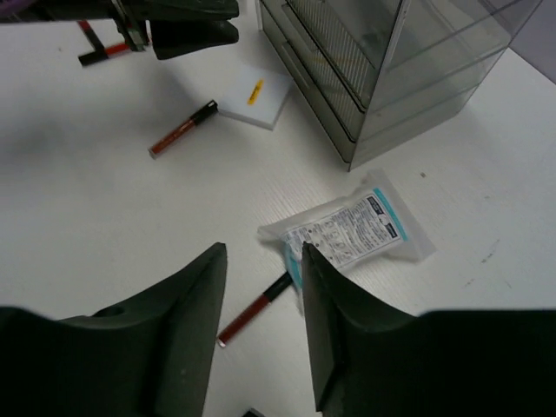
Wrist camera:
### How far does the arm still need to advance before the fingertips are even with the packet near (347, 229), in mm? Answer in a sentence.
Projected onto the approach axis, the distance from the fingertips to the packet near (347, 229) comes to 118 millimeters.

### What's the horizontal offset of the packet near (347, 229) from the tool tip in this view, in mm? Answer in a sentence.
The arm's lateral step to align the jaws with the packet near (347, 229) is 74 millimeters right.

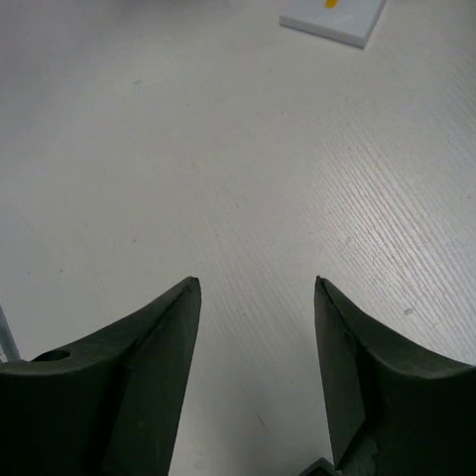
### How far does the arm still need to advance before the fingertips are even with the white square, in mm? Answer in a sentence.
Projected onto the approach axis, the distance from the fingertips to the white square comes to 251 millimeters.

### What's the horizontal offset of the white square from the tool tip in this view, in mm? Answer in a sentence.
The arm's lateral step to align the jaws with the white square is 55 millimeters right.

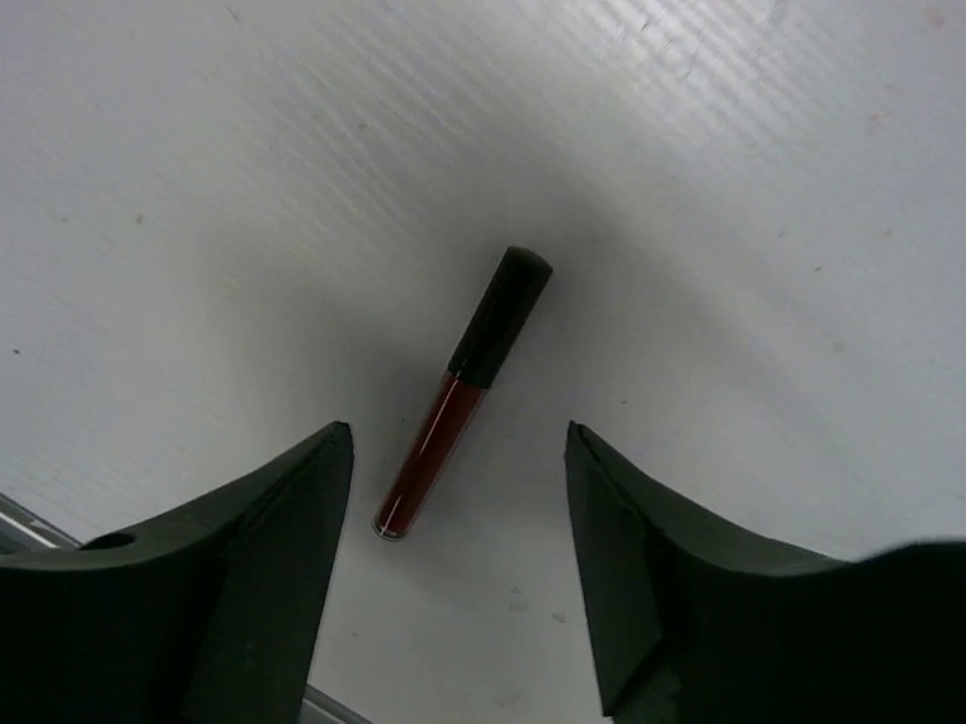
### How far does the arm still need to advance before the fingertips are even with the dark-red stick near (464, 392), in mm? Answer in a sentence.
Projected onto the approach axis, the distance from the fingertips to the dark-red stick near (464, 392) comes to 20 millimeters.

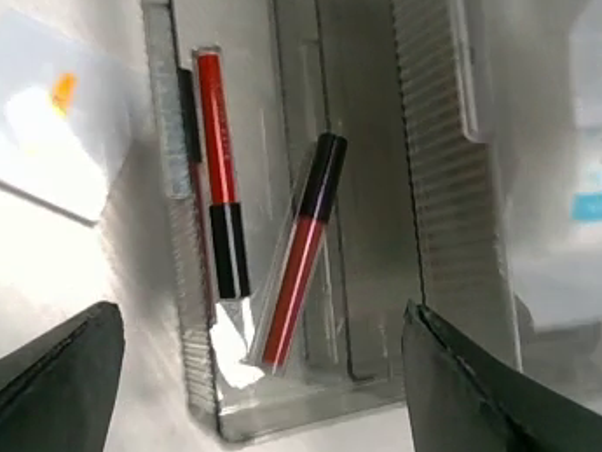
### How far does the arm still need to advance before the fingertips are even with the white square near (28, 116), in mm? Answer in a sentence.
Projected onto the approach axis, the distance from the fingertips to the white square near (28, 116) comes to 157 millimeters.

